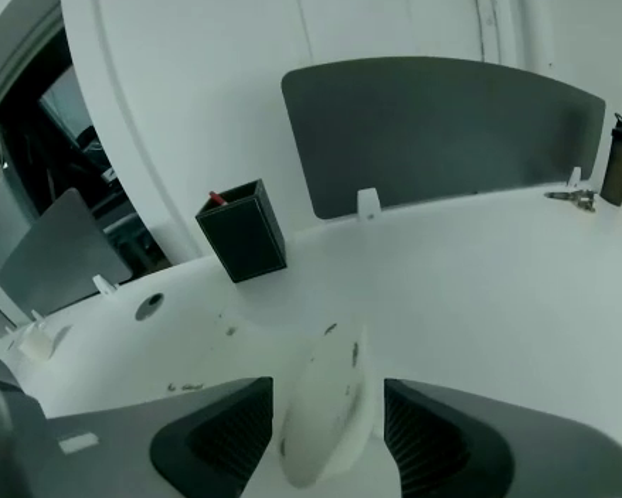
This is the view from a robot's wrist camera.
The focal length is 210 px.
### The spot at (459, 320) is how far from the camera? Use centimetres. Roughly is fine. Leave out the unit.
18

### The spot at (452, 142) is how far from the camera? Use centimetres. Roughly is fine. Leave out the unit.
30

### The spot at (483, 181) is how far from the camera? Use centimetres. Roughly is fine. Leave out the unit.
34

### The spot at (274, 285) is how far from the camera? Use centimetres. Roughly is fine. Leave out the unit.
30

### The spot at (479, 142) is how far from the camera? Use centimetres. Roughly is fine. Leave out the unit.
30

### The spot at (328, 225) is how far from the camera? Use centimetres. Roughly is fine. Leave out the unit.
39

